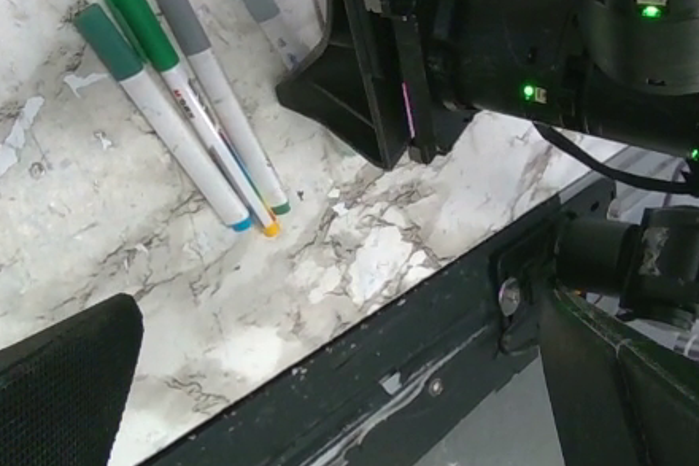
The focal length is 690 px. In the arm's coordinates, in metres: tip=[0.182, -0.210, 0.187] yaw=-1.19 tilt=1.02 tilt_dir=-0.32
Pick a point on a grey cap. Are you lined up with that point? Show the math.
Grey cap: at (170, 0)
Spot straight below the gripper: (20, 214)
Gap right in the image ≈ 0.065 m
Gap up in the image ≈ 0.087 m
Image right, in the arm's axes = (cos(yaw), sin(yaw)) = (cos(-1.19), sin(-1.19)) = (0.372, -0.928)
Image up, in the arm's axes = (-sin(yaw), cos(yaw)) = (0.928, 0.372)
Move = gap right × image right + gap up × image up = 0.065 × (0.372, -0.928) + 0.087 × (0.928, 0.372) = (0.105, -0.028) m
Target = tip + move = (0.182, -0.210) + (0.105, -0.028) = (0.287, -0.238) m
Length of the move = √(0.105² + (-0.028)²) = 0.109 m
Lined up (within 0.02 m)? 0.109 ≥ 0.02, so no
